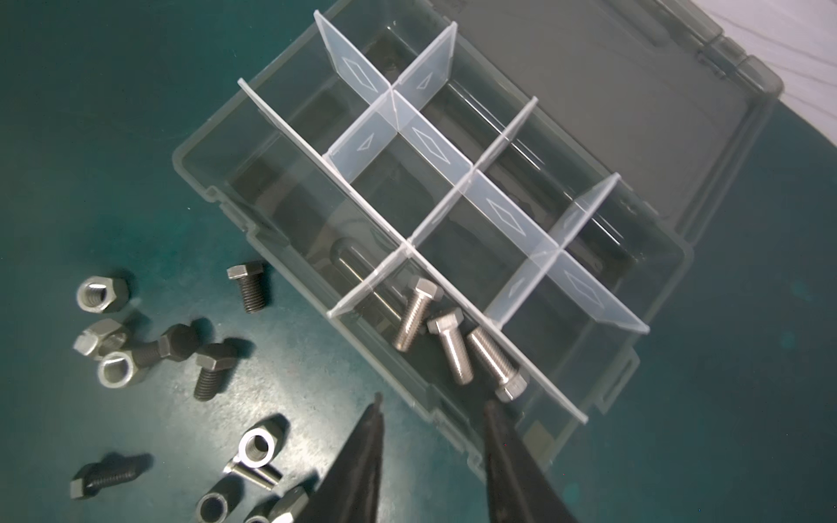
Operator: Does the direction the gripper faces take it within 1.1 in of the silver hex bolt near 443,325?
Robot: no
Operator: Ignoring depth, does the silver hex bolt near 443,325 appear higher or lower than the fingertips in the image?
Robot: higher
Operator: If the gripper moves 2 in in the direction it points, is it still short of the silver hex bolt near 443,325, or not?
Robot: yes
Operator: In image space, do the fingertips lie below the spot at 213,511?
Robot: no
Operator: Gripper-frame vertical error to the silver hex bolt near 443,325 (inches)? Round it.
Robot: down: 2 in
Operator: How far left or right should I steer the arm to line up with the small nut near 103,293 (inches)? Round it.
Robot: left: 9 in
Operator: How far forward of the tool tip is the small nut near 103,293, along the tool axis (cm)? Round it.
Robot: 12 cm
